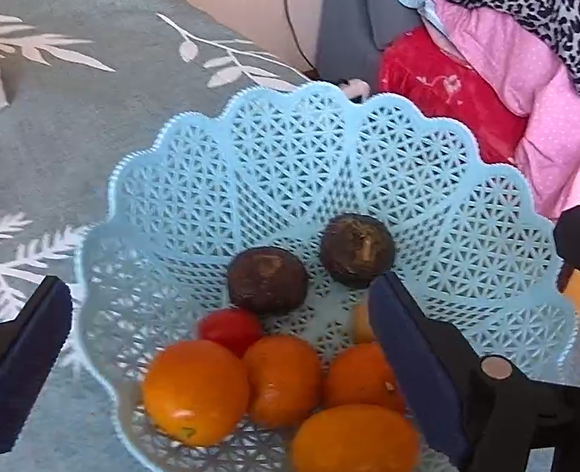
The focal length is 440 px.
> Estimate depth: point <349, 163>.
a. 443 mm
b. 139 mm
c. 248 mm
c
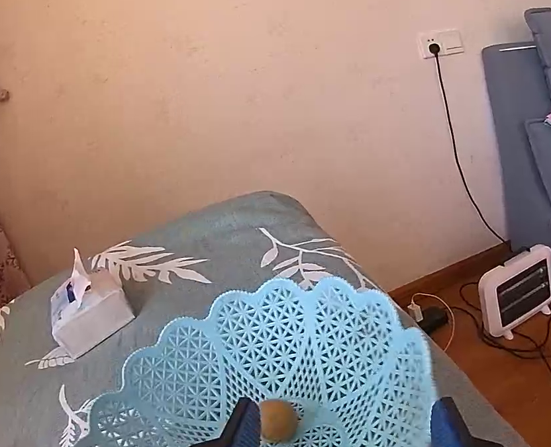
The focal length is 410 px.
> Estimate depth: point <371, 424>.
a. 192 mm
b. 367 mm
a
